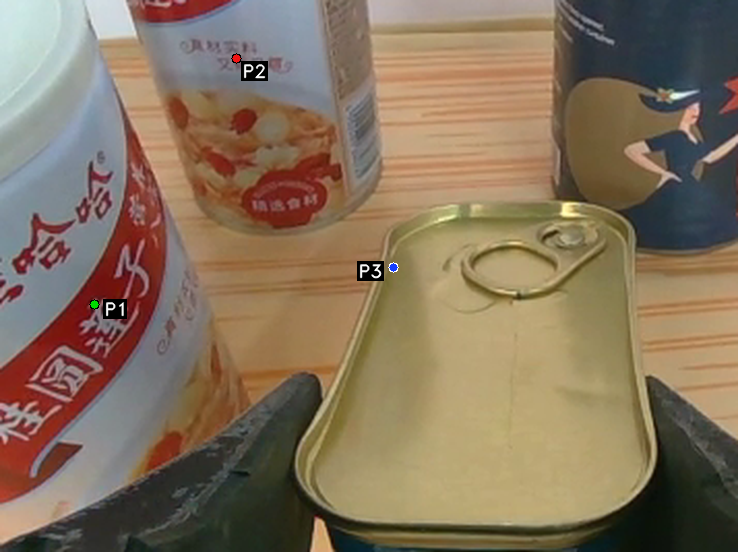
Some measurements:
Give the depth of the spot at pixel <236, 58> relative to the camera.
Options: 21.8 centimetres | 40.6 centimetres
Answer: 21.8 centimetres
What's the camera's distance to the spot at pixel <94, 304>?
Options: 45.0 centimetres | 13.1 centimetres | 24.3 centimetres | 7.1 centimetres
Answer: 13.1 centimetres
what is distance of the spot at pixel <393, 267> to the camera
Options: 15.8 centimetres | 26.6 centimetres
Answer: 15.8 centimetres
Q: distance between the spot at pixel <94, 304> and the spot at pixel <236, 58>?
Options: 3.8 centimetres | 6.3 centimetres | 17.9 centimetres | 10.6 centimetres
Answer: 10.6 centimetres
